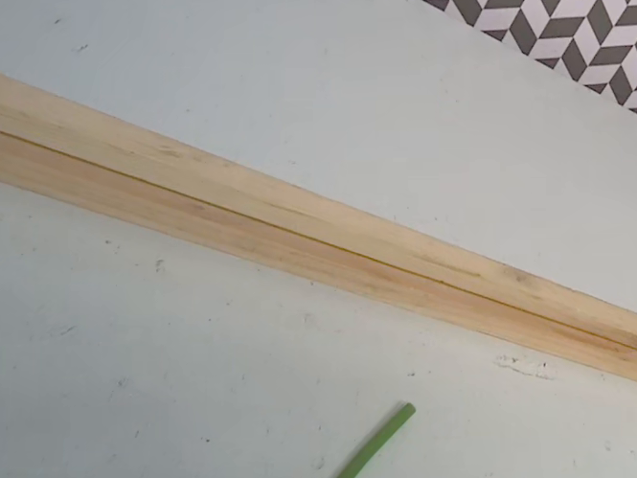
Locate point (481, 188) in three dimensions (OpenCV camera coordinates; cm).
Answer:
(9.9, -2.8, 39.5)

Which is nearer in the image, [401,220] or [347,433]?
[347,433]

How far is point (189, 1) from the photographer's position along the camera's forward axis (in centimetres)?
40.8

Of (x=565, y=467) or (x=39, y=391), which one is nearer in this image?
(x=39, y=391)

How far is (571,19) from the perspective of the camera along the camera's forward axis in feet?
1.581

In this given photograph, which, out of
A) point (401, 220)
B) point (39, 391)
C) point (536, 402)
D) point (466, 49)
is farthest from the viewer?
point (466, 49)

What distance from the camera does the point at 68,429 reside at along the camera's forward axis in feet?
0.833

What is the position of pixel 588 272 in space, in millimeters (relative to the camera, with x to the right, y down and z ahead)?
(165, 22, 379)

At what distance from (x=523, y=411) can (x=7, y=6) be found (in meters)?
0.291

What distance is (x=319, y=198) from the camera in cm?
29.0

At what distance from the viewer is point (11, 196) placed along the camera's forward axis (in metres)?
0.301

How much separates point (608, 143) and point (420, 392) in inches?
11.44

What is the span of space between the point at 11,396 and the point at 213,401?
0.057 meters

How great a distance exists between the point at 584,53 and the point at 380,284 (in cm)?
31.3

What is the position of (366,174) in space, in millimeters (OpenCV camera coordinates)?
(28, -32, 370)

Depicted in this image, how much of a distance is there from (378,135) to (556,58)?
0.693 ft

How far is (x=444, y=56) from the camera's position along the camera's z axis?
468 millimetres

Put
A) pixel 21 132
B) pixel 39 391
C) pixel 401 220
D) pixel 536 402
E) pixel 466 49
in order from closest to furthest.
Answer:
pixel 39 391 < pixel 21 132 < pixel 536 402 < pixel 401 220 < pixel 466 49

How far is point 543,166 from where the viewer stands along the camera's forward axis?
0.431 m

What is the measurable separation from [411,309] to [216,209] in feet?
0.310

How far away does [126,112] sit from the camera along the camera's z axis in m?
0.346

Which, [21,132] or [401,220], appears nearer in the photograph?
[21,132]

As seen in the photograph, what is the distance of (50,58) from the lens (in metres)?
0.352
